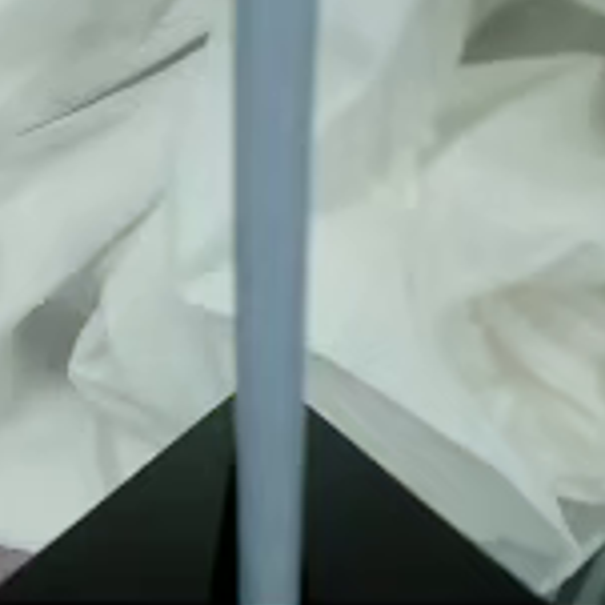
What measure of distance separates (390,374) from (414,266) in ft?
0.12

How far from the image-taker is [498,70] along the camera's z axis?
0.34 metres

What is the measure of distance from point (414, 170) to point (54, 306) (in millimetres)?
165

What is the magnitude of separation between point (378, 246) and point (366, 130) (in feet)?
0.14

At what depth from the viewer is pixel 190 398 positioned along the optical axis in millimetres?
352

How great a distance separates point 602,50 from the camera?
1.107 ft

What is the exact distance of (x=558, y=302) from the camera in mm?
376

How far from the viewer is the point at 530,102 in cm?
33.1

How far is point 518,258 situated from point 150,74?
0.17m

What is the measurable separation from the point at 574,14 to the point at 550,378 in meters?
0.13

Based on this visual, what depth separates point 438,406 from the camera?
0.31 meters

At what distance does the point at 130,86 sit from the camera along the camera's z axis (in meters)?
0.39

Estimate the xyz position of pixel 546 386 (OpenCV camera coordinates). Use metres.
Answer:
(0.093, 0.032, 0.374)

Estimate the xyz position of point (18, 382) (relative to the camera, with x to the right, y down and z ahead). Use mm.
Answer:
(-122, 35, 408)

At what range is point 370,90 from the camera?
0.33 m

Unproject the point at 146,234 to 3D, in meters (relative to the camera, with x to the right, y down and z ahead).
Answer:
(-0.058, -0.025, 0.352)

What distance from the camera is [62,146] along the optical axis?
0.39 meters

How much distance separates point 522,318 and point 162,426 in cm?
14.6
